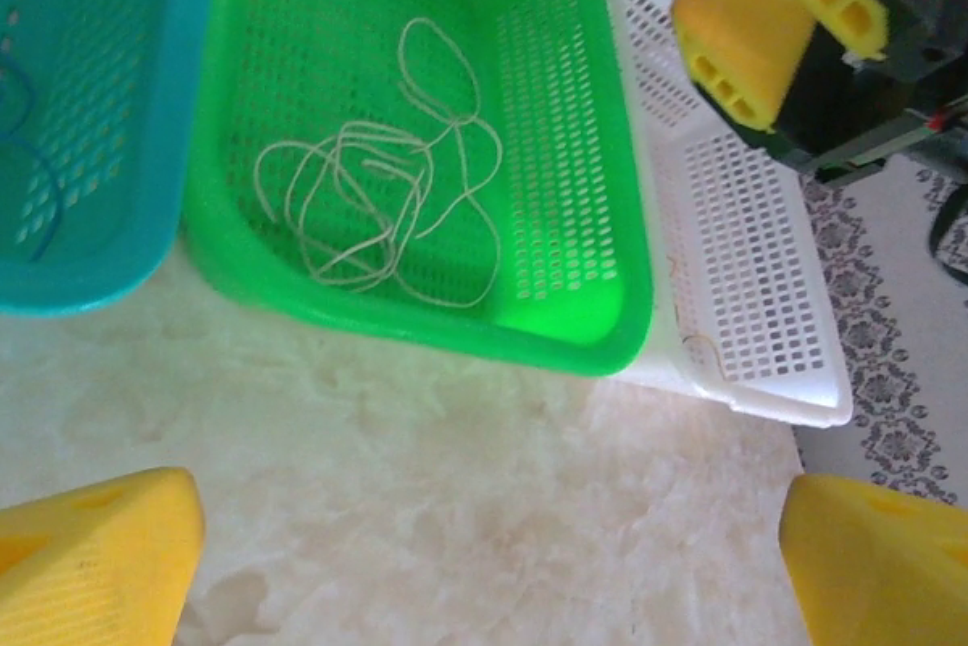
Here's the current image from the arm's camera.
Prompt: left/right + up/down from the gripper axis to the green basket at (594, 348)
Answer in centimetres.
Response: Right by 5.2cm, down by 10.4cm.

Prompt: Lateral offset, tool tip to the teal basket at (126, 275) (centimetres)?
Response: Left by 9.9cm.

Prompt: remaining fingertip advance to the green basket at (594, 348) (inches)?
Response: Roughly 8.0in.

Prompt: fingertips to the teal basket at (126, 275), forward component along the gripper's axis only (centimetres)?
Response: Roughly 8.4cm.

